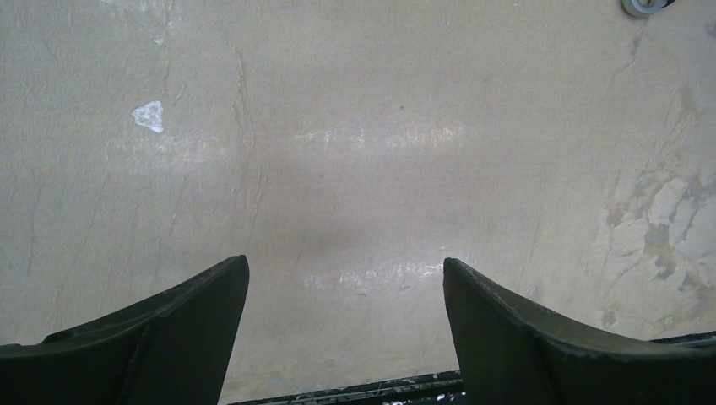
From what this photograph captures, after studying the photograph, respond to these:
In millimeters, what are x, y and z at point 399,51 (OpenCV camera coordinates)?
(24, -97, 231)

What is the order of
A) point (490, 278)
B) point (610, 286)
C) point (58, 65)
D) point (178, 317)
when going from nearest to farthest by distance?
point (178, 317)
point (58, 65)
point (490, 278)
point (610, 286)

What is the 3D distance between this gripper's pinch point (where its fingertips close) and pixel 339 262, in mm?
89

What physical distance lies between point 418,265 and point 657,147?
0.213 m

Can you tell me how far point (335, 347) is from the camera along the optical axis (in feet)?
0.791

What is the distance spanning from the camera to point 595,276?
28.1cm

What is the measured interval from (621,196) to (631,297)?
8.4cm

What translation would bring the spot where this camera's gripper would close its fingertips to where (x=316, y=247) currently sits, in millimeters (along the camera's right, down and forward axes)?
(-22, 3, 83)

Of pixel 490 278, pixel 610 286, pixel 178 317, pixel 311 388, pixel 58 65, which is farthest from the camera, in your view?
pixel 610 286

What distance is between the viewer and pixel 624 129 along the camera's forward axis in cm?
27.3

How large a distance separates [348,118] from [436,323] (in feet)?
0.501

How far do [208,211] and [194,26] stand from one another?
0.347ft

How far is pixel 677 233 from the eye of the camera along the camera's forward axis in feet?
0.963

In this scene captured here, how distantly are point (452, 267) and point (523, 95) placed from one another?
17.3cm

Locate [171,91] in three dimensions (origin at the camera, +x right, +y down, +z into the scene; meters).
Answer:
(-0.108, -0.064, 0.205)

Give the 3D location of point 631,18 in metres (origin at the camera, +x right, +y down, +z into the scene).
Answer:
(0.198, -0.136, 0.264)

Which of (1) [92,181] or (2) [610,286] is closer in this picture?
(1) [92,181]

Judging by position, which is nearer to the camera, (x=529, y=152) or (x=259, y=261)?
(x=259, y=261)

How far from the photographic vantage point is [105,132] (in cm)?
20.0

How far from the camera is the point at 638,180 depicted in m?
0.280

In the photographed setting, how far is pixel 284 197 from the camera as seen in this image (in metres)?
0.225

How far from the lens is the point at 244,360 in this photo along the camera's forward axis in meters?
0.229

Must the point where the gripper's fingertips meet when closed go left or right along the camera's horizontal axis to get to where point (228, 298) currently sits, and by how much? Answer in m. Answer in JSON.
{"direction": "left", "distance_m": 0.038}

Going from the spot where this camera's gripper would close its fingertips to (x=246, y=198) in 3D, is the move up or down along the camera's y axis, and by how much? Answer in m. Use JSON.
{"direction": "up", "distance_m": 0.028}

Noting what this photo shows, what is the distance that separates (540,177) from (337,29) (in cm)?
17.3

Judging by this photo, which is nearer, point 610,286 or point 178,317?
point 178,317

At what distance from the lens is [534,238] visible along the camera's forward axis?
10.44 inches
